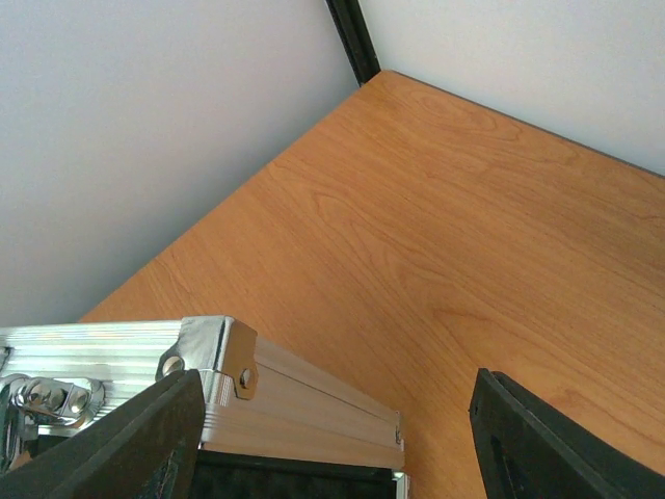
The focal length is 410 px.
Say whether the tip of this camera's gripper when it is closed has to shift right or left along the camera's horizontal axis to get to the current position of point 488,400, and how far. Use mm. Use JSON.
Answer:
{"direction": "right", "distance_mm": 32}

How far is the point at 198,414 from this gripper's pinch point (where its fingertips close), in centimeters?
3.2

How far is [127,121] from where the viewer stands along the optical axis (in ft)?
1.536

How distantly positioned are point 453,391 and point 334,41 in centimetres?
47.8

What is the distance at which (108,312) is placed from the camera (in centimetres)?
49.6

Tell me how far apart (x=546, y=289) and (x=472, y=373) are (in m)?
0.089

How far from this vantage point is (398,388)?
0.318 meters

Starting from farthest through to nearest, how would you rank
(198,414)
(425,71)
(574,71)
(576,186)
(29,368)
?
(425,71) > (576,186) > (574,71) > (29,368) > (198,414)

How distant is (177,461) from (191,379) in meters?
0.016

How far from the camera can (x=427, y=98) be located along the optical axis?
0.490 meters

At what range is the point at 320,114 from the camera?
61.3 cm

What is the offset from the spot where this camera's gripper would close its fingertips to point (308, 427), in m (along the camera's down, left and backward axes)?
(0.033, 0.010, -0.056)

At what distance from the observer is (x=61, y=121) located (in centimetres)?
43.2

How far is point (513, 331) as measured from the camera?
0.309m

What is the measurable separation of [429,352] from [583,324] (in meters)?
0.113

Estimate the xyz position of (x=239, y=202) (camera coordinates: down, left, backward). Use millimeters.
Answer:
(-59, 119, -516)

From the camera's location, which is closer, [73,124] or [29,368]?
[29,368]

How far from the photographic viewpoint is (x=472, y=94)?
1.490 feet

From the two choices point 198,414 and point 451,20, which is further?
point 451,20

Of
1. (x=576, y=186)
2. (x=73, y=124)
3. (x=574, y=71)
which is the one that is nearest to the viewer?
(x=574, y=71)

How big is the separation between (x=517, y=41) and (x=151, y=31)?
37.1 cm

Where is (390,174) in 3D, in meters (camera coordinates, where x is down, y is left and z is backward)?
(-0.082, -0.062, -0.446)

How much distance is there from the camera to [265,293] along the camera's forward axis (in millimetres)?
420

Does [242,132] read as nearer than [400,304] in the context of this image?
No

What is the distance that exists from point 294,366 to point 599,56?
0.329 m

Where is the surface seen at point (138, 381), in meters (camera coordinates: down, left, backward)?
(0.036, 0.053, -0.110)

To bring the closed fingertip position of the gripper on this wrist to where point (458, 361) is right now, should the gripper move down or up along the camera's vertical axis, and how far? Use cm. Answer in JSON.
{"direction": "down", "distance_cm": 5.3}
